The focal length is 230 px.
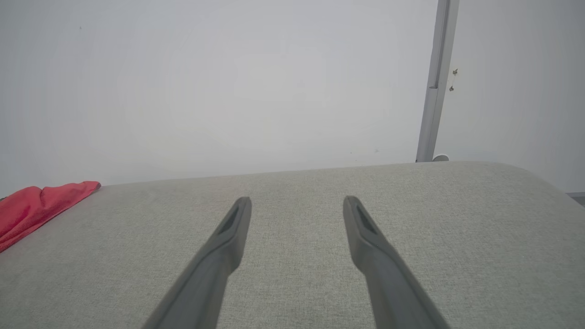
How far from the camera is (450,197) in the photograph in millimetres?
317

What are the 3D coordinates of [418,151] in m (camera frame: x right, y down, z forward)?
(0.332, -0.029, 0.593)

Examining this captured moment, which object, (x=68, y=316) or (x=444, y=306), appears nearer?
(x=444, y=306)

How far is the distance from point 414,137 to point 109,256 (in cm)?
64.7

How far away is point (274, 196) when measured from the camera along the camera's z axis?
0.367 metres

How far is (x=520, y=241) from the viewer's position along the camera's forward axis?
0.239m

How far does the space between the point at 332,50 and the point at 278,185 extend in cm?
31.5

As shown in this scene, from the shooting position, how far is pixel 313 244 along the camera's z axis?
270 millimetres

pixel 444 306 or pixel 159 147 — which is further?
pixel 159 147

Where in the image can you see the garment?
(36,207)

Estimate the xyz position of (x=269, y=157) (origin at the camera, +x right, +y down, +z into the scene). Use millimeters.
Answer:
(-61, -15, 611)

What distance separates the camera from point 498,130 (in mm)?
599

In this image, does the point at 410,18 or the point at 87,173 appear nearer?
the point at 410,18

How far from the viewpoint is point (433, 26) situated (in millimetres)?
455

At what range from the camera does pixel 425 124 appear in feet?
1.823

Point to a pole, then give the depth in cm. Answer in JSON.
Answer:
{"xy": [436, 82], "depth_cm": 55.6}

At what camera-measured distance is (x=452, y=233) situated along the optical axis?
0.851ft

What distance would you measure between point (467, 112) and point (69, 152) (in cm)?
113.4

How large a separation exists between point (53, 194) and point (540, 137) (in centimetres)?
120.0
